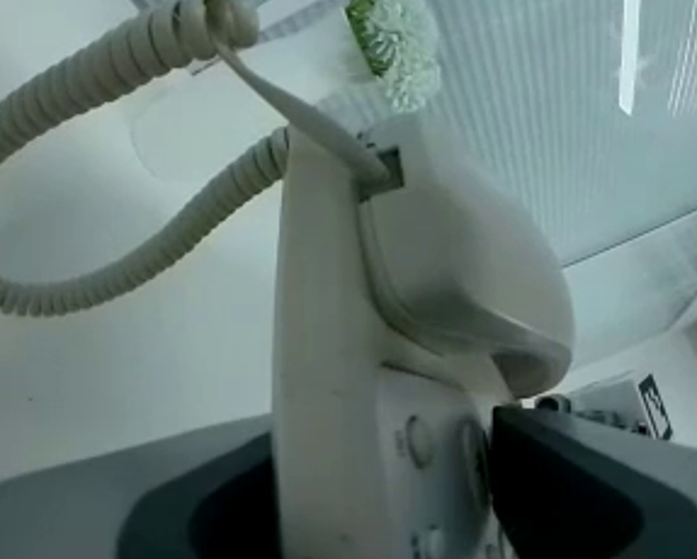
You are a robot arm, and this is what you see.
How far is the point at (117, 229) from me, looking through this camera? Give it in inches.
10.6 in
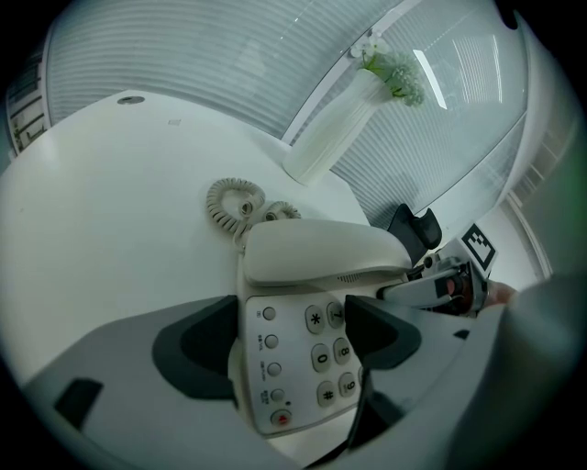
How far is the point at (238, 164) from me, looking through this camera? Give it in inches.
7.8 in
